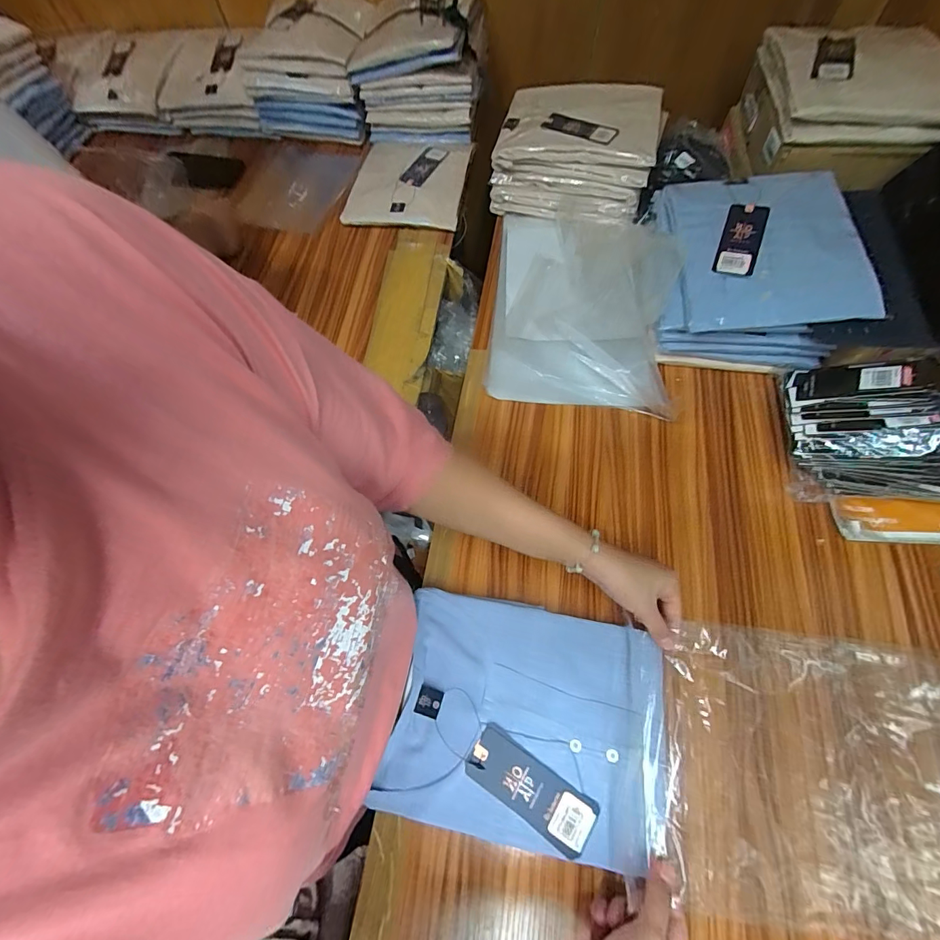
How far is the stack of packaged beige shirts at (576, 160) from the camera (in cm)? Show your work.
Endpoints: (492, 151), (657, 151)
Actual size ≈ 28.8 cm
Apparent size = 657 - 492 = 165 px
Focal length ≈ 430 px
Depth = focal length * actual size / apparent size = 430 * 28.8 / 165 = 75.1 cm
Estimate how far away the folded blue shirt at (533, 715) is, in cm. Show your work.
Endpoints: (380, 760), (664, 825)
Actual size ≈ 28.5 cm
Apparent size = sqrt((664 - 380)^2 + (825 - 760)^2) = 291 px
Depth = focal length * actual size / apparent size = 430 * 28.5 / 291 = 42.1 cm
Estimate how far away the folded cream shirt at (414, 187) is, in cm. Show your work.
Endpoints: (341, 222), (472, 147)
Actual size ≈ 28.8 cm
Apparent size = sqrt((472 - 341)^2 + (222 - 147)^2) = 151 px
Depth = focal length * actual size / apparent size = 430 * 28.8 / 151 = 82.0 cm
